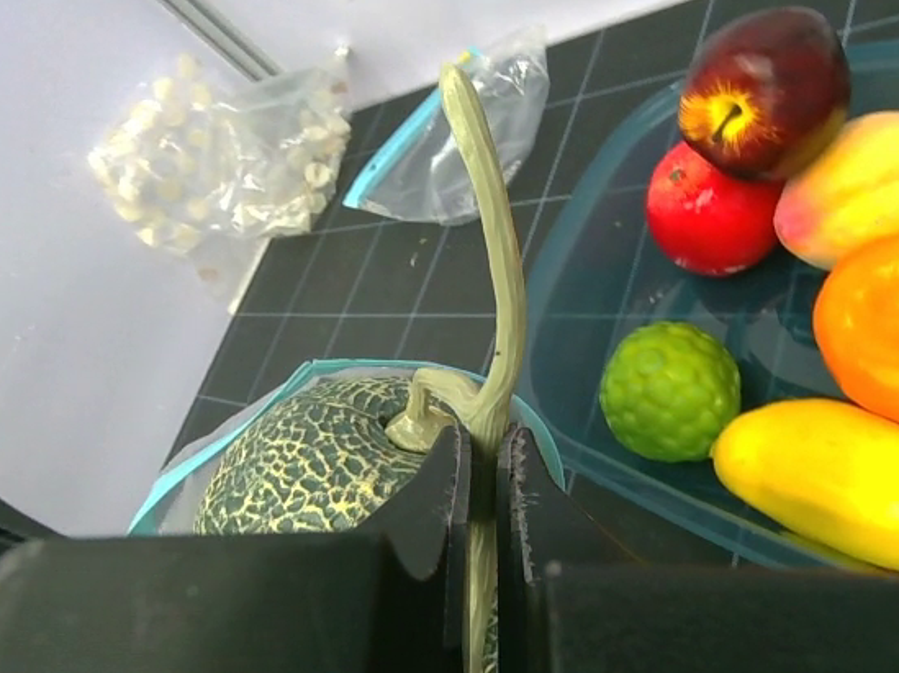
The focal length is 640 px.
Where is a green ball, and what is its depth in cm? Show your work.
Position in the image: (670, 390)
Edges: (629, 449), (709, 335)
Size in pixels = √((709 − 629)² + (449 − 335)²) = 139 px
True size ≈ 7.2 cm
Depth = focal length × true size ÷ size in pixels = 640 × 7.2 ÷ 139 = 33.2 cm
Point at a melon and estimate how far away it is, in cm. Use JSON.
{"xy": [308, 462], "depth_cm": 17.4}
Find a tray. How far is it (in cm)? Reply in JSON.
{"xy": [595, 280], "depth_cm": 46.2}
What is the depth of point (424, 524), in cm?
8.8
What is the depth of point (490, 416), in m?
0.139
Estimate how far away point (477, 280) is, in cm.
53.7
